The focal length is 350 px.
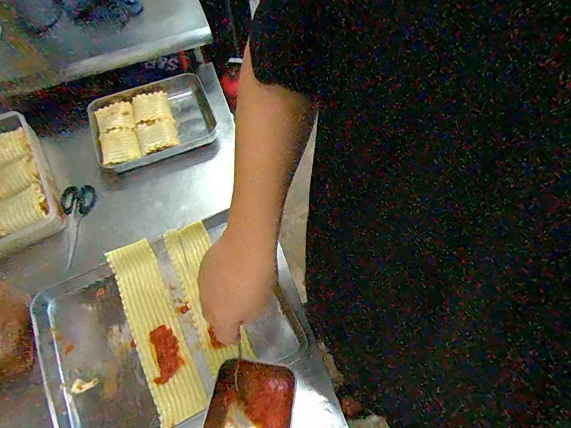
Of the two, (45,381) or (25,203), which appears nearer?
(45,381)

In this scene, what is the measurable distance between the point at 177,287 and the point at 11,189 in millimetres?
344

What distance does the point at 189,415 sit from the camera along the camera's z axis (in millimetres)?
528

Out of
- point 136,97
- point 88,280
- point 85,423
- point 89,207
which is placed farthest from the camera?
point 136,97

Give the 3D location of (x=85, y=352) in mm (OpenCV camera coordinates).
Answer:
(-329, 229, 579)

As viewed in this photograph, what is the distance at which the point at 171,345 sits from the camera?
0.579 metres

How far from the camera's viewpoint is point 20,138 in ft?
2.209

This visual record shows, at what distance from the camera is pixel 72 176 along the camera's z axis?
670 mm

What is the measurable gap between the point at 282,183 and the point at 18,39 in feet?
2.345

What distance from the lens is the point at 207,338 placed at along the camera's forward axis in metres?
0.593

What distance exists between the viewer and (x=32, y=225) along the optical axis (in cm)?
63.0

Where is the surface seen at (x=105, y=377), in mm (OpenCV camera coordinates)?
(-293, 265, 571)

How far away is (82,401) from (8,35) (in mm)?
724

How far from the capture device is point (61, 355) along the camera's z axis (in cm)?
57.4

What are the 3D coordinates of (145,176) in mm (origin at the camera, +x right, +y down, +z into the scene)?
(-288, -76, 722)

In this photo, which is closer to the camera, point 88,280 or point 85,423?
point 85,423

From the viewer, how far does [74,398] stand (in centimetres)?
55.2

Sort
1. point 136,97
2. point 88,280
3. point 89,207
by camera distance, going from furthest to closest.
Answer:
point 136,97 > point 89,207 > point 88,280

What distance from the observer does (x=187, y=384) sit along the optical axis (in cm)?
55.3

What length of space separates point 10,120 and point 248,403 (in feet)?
2.373

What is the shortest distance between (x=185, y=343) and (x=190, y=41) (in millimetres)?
625

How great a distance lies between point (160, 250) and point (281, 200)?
329 mm
